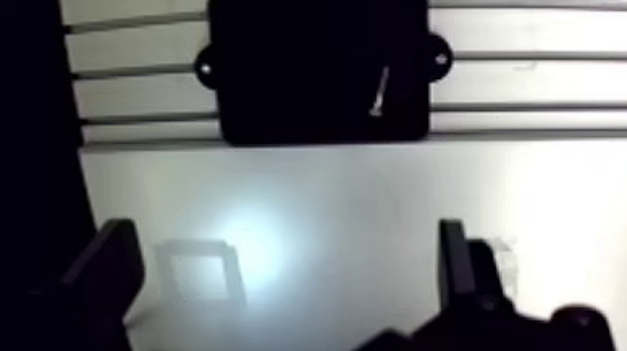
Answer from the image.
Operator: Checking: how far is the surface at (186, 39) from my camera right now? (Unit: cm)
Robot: 58.3 cm
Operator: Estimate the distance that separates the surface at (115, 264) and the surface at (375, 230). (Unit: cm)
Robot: 48.0 cm
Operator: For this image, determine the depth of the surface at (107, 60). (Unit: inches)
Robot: 23.7 in
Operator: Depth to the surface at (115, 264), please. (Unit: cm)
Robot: 16.3 cm
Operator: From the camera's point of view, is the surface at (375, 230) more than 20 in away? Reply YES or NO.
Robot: YES
